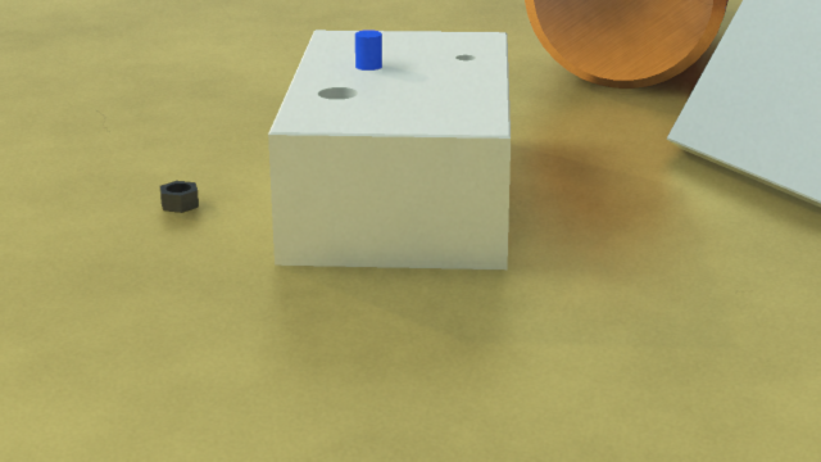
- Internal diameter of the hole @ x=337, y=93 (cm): 1
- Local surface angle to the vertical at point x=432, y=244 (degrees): 0
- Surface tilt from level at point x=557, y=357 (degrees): 0
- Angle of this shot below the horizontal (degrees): 24
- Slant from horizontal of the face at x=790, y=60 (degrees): 55
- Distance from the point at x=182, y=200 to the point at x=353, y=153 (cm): 6
